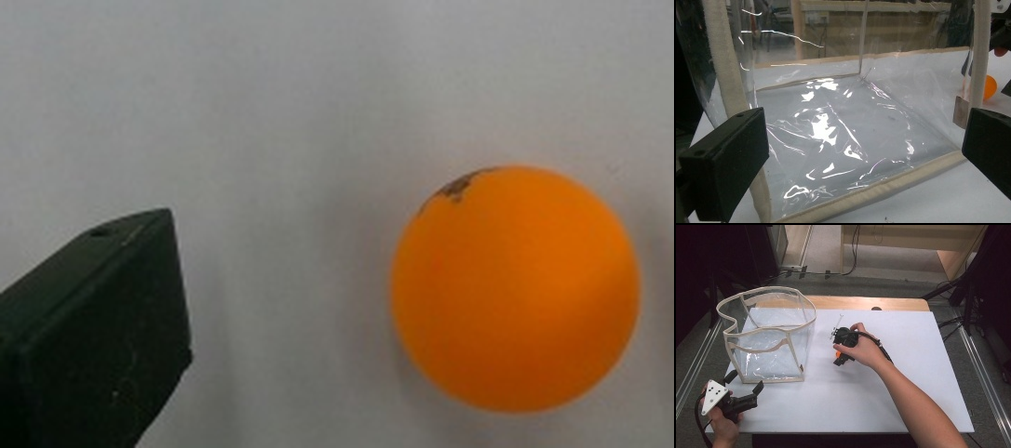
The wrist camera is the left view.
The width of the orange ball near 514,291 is 3.8 cm.
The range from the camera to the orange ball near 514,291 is 8.7 cm.
